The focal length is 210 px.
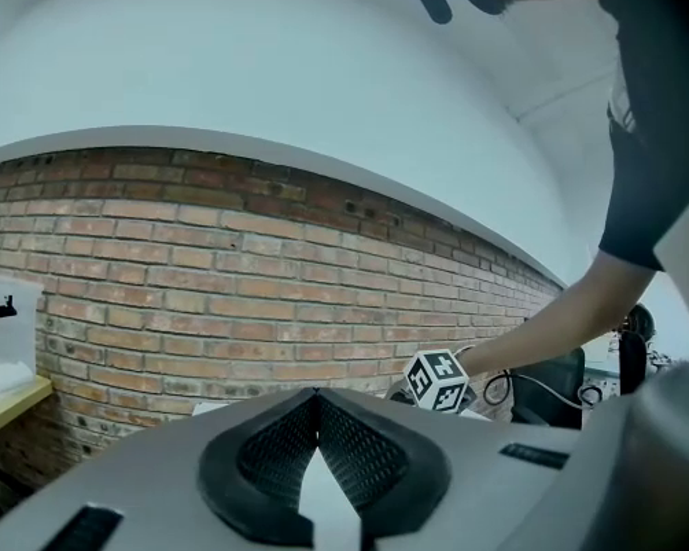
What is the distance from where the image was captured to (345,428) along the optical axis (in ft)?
0.251

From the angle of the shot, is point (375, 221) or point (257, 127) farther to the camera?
point (375, 221)

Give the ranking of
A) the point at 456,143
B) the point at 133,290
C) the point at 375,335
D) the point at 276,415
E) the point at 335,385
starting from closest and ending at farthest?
the point at 276,415 < the point at 133,290 < the point at 335,385 < the point at 375,335 < the point at 456,143

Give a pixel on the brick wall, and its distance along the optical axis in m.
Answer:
(224, 267), 0.486 m

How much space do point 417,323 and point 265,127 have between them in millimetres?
795

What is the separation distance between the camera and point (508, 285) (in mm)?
1150

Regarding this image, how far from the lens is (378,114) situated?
0.583m

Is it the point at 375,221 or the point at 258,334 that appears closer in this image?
the point at 258,334

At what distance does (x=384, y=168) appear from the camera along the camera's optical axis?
1.864 ft

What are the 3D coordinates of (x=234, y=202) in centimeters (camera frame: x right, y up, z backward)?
(-29.8, 20.5, -50.6)

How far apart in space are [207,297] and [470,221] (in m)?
0.956

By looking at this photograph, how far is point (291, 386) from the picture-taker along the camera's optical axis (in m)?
0.541

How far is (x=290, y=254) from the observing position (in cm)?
56.8

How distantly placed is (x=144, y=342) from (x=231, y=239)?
363 millimetres

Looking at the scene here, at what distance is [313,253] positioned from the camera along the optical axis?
0.600 meters

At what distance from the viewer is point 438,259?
33.13 inches

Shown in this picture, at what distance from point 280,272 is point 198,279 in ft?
0.725

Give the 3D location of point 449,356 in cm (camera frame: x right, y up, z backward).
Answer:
(17.4, -12.9, -31.0)
